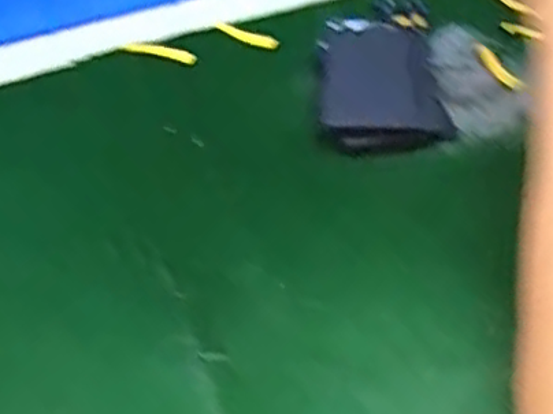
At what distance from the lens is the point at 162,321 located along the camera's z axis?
33.5cm

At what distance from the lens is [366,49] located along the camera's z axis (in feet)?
1.47

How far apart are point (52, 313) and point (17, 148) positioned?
116mm

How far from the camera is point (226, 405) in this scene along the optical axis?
30.9 cm

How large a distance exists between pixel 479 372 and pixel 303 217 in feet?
0.34

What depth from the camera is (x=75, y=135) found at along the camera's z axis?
0.43 metres

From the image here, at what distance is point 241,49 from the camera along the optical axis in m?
0.47

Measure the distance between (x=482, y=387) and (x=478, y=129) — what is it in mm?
151

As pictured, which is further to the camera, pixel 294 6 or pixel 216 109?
pixel 294 6

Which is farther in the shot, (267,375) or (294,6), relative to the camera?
(294,6)

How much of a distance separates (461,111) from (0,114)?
0.816 ft

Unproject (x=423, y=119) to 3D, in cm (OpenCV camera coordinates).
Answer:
(6.8, -4.1, 38.9)

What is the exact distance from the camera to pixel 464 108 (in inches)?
16.95

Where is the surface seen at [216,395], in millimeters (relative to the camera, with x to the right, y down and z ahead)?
(-23, 70, 312)

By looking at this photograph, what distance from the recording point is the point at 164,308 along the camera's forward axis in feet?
1.12

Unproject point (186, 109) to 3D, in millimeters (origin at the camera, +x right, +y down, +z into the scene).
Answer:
(-48, -52, 437)

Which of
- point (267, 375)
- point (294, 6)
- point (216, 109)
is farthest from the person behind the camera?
point (294, 6)

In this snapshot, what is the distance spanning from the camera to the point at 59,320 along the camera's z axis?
34.6cm

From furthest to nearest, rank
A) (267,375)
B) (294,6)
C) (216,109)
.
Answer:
(294,6)
(216,109)
(267,375)

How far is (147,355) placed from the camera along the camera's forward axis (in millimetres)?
326

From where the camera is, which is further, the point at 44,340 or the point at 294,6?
the point at 294,6

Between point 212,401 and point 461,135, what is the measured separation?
19.1 centimetres

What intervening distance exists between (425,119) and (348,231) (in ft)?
0.21
